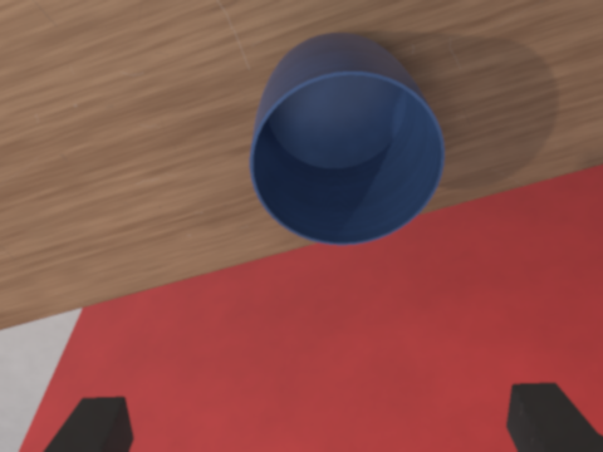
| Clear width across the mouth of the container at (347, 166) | 2.7 inches |
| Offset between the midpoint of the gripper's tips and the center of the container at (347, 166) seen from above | 0.6 inches |
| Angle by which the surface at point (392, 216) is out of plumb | 0 deg |
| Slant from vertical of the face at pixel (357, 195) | 3 deg |
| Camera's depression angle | 56 deg |
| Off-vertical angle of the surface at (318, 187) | 5 deg |
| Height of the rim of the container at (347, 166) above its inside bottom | 2.2 inches |
